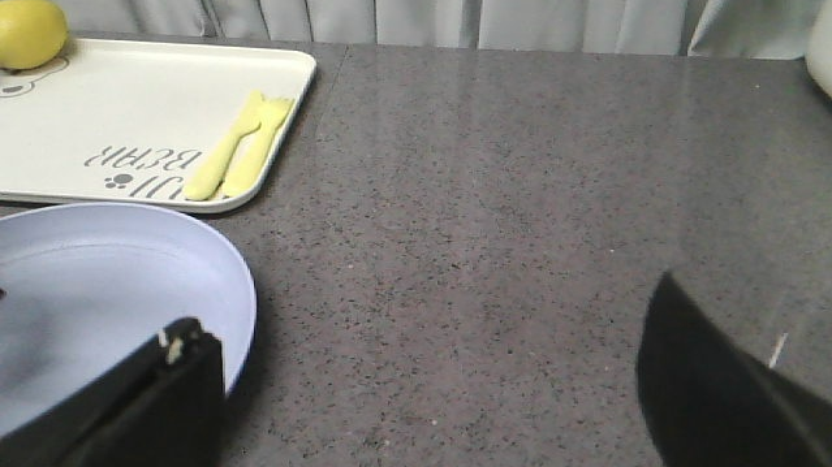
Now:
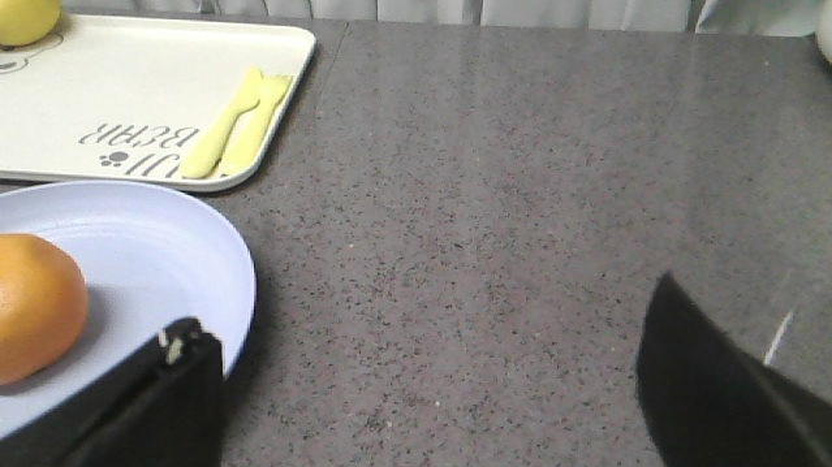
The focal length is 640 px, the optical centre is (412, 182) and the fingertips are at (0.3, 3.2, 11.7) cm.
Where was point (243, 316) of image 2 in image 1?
[244, 336]
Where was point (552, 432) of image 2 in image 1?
[547, 450]
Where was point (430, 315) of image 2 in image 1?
[427, 334]
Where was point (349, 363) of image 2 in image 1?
[348, 382]
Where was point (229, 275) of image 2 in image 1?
[230, 295]
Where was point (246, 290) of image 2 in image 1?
[247, 310]
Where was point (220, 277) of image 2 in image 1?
[221, 297]
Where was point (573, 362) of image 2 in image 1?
[567, 381]
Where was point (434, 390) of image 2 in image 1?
[431, 409]
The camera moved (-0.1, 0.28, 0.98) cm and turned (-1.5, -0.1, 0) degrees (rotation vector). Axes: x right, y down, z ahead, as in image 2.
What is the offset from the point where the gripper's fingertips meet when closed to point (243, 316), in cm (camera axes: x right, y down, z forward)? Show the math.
Match in image 1: (244, 336)
Lens distortion: small
With the camera's turn undone = (244, 336) rotated by (1.5, 0.1, 0) degrees = (246, 318)
Disparity in x = 246 - 243 = 3 px, too small to triangulate
Depth ≈ 31.8 cm
Right of the camera = (x - centre x) * depth / focal length = (243 - 412) * 31.8 / 640 = -8.4 cm
Down from the camera = (y - centre y) * depth / focal length = (316 - 182) * 31.8 / 640 = 6.7 cm
From the fingertips = (right, down, depth) - fingertips = (-8.4, 6.7, 31.8) - (0.3, 3.2, 11.7) = (-8.7, 3.5, 20.1) cm
If I closed now, would that point be between the fingertips? no
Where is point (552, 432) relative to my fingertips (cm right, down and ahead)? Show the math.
Match in image 1: (547, 450)
Lens distortion: small
With the camera's turn undone = (547, 450) rotated by (1.5, 0.1, 0) degrees = (547, 431)
Disparity in x = 547 - 552 = -5 px, too small to triangulate
Depth ≈ 30.1 cm
Right of the camera = (x - centre x) * depth / focal length = (552 - 412) * 30.1 / 640 = 6.6 cm
Down from the camera = (y - centre y) * depth / focal length = (432 - 182) * 30.1 / 640 = 11.8 cm
From the fingertips = (right, down, depth) - fingertips = (6.6, 11.8, 30.1) - (0.3, 3.2, 11.7) = (6.3, 8.6, 18.4) cm
If I closed now, would that point be between the fingertips? no
